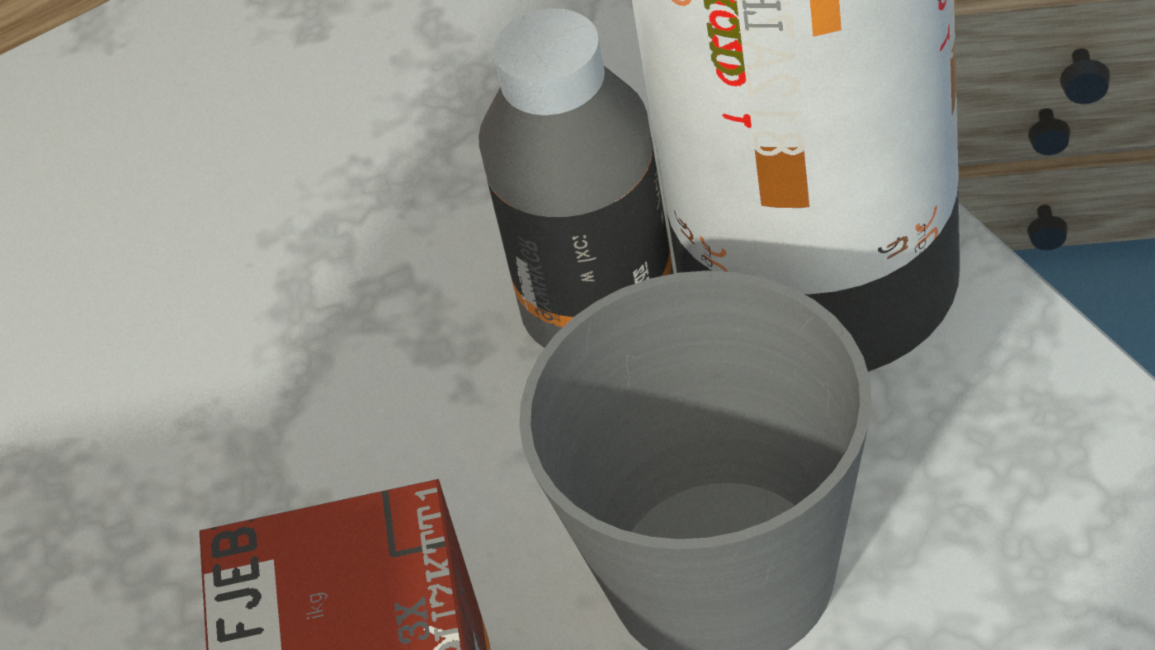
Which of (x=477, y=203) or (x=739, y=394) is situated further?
(x=477, y=203)

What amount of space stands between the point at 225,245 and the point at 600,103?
6.83 inches

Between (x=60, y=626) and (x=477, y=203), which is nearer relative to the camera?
(x=60, y=626)

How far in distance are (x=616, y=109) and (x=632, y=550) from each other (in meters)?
0.144

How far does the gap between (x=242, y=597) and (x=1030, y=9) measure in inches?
32.08

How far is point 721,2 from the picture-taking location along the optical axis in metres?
0.586

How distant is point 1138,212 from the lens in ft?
5.287

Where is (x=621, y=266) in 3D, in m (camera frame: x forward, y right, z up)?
(0.685, 0.013, 0.017)

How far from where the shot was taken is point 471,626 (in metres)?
0.596

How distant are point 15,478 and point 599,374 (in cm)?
20.2

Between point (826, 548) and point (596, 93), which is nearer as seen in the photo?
point (826, 548)

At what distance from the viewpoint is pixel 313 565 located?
1.902ft

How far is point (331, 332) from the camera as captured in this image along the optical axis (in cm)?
73.6

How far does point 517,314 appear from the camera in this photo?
0.730 meters

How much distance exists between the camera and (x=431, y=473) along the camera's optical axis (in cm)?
69.3

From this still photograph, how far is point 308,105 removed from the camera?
80.7 cm

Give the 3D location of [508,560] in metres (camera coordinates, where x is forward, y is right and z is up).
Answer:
(0.668, -0.020, -0.068)
